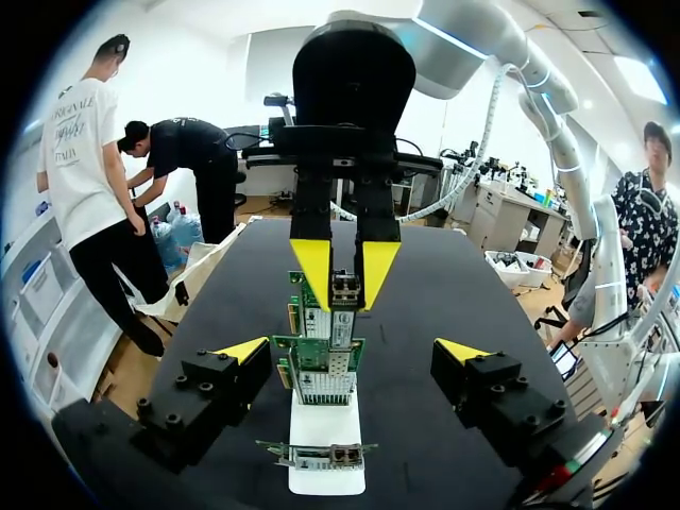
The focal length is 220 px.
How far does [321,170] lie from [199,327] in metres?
0.34

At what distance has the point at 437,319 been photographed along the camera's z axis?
14.50 inches

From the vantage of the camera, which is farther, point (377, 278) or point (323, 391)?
point (323, 391)

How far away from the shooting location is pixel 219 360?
0.217 ft

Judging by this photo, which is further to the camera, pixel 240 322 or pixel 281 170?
pixel 281 170

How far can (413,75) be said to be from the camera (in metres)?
0.09

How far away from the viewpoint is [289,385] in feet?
0.62

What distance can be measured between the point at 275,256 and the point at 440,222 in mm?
2153

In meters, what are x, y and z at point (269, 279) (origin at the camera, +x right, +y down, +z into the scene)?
(-0.161, 0.039, 0.424)

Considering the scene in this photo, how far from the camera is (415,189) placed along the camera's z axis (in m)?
2.70

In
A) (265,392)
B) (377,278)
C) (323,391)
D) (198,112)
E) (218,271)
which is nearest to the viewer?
(377,278)

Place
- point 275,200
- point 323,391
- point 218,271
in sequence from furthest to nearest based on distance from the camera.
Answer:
point 275,200, point 218,271, point 323,391

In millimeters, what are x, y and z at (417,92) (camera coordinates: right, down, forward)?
(834, -2093, 2135)

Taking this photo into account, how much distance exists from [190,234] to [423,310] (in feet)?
6.19

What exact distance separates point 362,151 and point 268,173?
2.94 meters

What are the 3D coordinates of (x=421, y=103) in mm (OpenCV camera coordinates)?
(892, -1971, 2211)

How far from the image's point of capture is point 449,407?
0.23 metres

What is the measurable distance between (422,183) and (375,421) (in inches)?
112.30

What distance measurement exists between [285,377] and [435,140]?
119.50 inches

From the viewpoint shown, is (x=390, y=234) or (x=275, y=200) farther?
(x=275, y=200)

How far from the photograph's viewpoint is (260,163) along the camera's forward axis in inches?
5.22

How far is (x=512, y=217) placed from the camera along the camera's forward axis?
1.56 meters

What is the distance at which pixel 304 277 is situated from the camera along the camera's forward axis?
0.21 m
